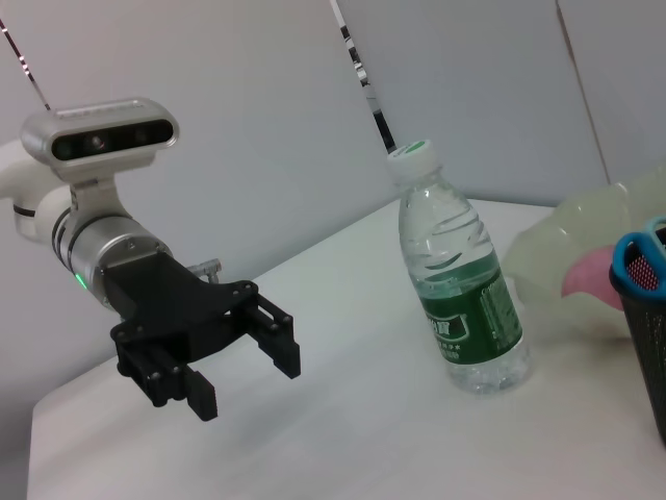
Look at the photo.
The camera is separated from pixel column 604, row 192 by 547 mm.
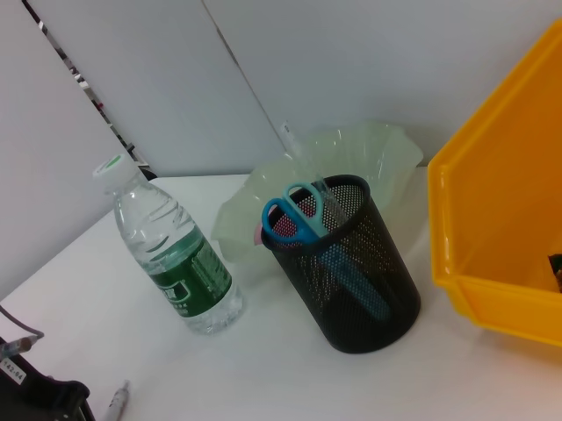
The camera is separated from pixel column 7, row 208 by 878 mm.
